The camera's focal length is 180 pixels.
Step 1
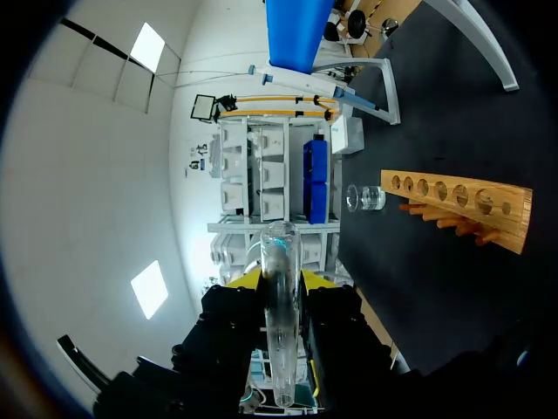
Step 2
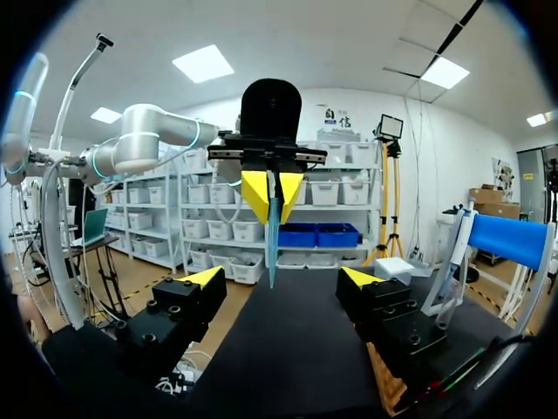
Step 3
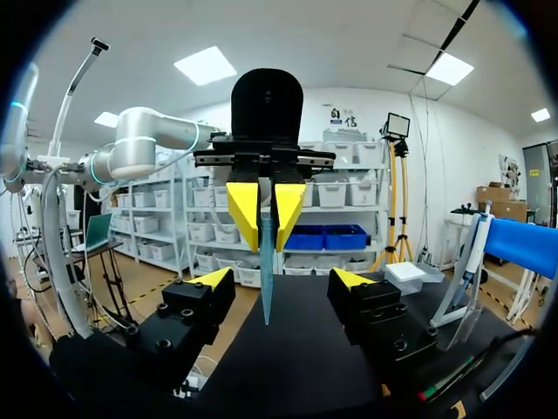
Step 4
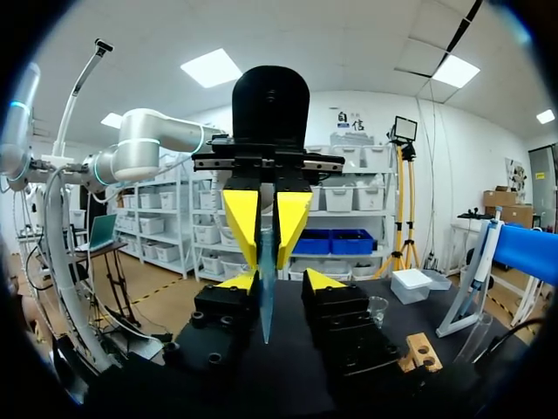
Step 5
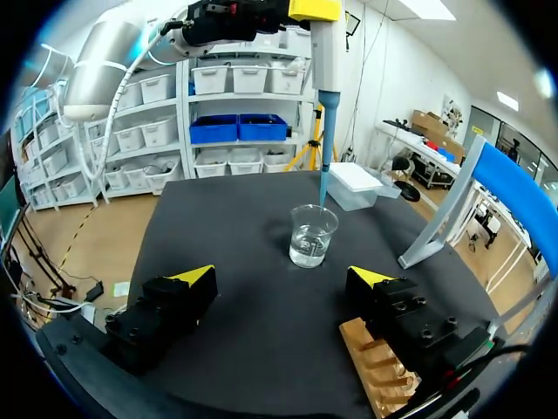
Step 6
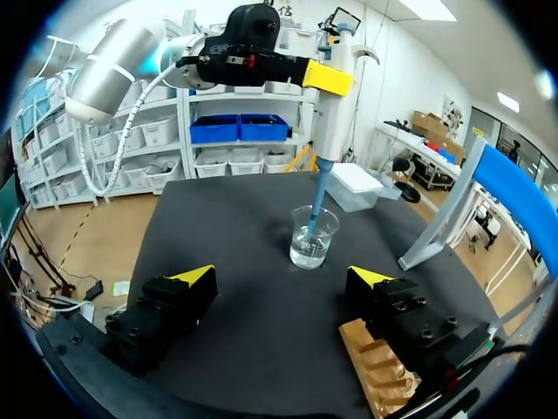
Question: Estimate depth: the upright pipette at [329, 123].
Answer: The upright pipette at [329, 123] sits about 0.5 ft away.

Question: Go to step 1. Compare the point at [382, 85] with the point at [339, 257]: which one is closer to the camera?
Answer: Closer: the point at [382, 85]

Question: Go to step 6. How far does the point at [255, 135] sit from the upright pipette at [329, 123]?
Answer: ~4.7 ft

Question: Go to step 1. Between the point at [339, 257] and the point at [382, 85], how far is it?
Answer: 2.2 ft

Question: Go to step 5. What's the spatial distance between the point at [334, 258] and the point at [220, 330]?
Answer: Approximately 0.7 ft.

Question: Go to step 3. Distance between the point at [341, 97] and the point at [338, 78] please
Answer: Around 1.0 ft.

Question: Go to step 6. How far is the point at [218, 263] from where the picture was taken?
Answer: I'd estimate 0.9 ft.

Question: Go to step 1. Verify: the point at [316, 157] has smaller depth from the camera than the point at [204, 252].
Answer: yes

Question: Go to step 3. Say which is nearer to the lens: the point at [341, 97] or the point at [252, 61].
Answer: The point at [252, 61] is nearer.

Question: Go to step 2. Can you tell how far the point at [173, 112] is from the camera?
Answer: Depth: 8.8 ft.

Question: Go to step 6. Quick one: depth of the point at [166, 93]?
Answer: Roughly 3.7 ft from the viewpoint.

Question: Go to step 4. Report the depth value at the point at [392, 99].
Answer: It's about 6.7 ft away.

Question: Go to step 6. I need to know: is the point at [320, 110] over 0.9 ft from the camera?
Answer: no

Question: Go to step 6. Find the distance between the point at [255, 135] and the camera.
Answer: Approximately 4.8 ft.

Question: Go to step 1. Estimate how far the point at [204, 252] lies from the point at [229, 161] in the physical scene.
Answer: It comes to 5.0 ft.

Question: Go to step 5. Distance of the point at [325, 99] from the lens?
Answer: I'd estimate 0.5 ft.

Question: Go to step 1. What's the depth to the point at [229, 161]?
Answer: Maybe 6.0 ft.

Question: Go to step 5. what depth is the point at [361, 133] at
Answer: Estimated at 7.8 ft.

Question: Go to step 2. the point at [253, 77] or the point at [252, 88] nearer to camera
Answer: The point at [252, 88].

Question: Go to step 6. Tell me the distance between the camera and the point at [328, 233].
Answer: Around 0.8 ft.

